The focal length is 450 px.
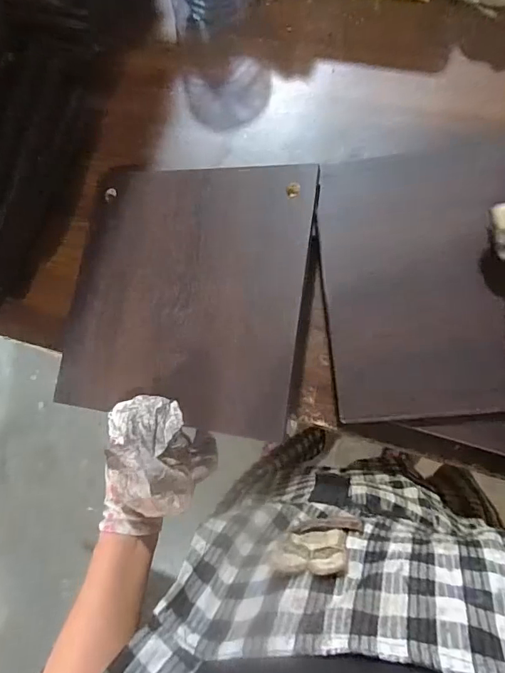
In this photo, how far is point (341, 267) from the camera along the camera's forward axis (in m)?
0.50

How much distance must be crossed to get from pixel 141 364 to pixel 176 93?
1.147 feet

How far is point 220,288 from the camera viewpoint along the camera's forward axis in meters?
0.46

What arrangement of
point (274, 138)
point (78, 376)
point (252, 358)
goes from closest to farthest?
point (252, 358), point (78, 376), point (274, 138)

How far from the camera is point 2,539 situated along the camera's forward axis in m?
1.31

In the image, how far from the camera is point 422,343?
47.4 cm

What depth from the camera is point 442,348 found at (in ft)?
1.53

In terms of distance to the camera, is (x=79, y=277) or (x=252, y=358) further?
(x=79, y=277)

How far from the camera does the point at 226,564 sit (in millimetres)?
278

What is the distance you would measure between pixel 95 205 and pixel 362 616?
49.6cm

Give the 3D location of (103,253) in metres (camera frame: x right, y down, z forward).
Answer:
(-0.176, -0.098, 0.518)

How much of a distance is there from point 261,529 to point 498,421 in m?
0.27

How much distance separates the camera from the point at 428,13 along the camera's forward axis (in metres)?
0.55

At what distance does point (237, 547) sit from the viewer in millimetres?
293

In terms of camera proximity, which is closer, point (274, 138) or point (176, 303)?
point (176, 303)

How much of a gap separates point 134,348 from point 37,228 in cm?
18.9

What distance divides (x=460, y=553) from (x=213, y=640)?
143 mm

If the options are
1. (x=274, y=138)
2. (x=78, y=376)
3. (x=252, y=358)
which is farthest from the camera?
(x=274, y=138)

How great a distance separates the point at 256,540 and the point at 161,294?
0.896 feet

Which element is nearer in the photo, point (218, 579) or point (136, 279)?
point (218, 579)

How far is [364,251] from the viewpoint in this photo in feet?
1.61

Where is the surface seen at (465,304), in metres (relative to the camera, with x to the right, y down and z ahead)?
(0.210, -0.032, 0.462)

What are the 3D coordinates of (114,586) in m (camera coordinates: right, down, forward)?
(-0.129, 0.231, 0.410)
